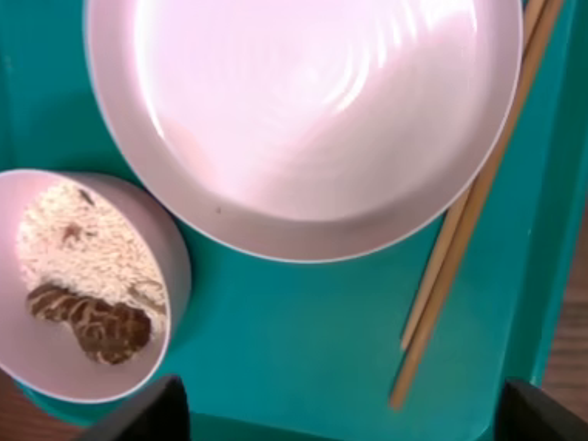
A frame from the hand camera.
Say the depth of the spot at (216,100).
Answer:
0.243 m
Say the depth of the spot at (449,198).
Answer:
0.210 m
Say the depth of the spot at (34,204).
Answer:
0.271 m
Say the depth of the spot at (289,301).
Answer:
0.268 m
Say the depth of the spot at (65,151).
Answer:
0.278 m
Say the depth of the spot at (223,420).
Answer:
0.304 m
